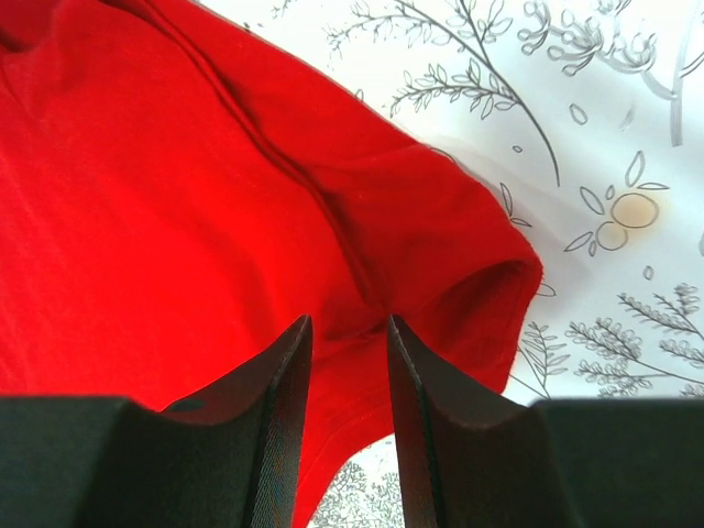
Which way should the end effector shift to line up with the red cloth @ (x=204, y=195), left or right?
Left
